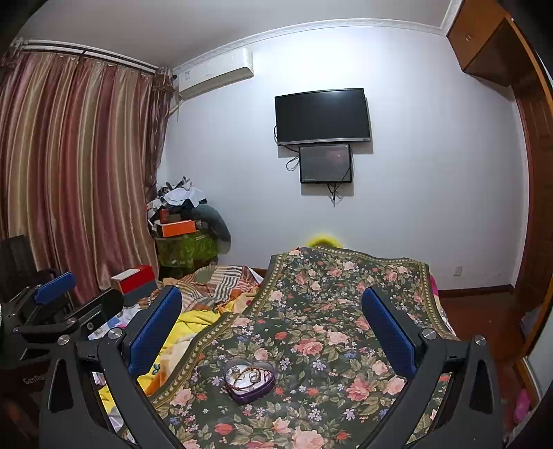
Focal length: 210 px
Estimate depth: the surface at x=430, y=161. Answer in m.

It's roughly 1.235 m from the lens.

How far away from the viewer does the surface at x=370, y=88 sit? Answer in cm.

About 128.7 cm from the camera.

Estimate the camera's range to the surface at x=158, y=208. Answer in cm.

About 180.9 cm from the camera.

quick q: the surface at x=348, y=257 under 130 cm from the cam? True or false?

true

